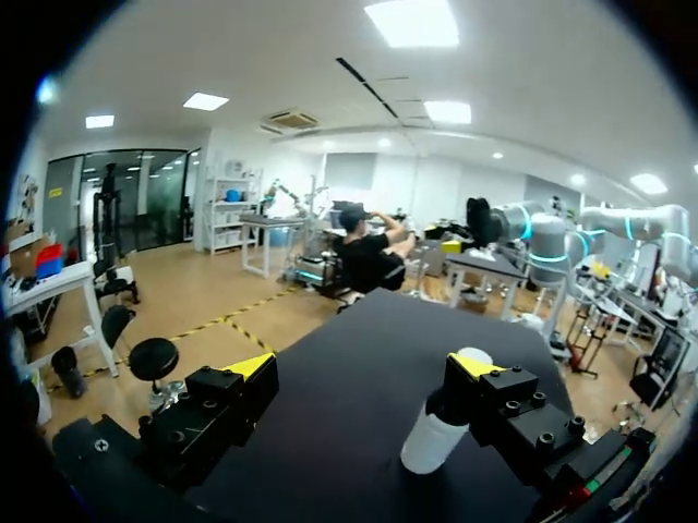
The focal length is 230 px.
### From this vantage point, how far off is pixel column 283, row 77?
191 centimeters

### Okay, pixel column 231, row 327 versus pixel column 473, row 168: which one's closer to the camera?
pixel column 231, row 327

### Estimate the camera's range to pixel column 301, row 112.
313 centimeters

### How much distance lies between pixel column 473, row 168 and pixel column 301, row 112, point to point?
346 centimeters

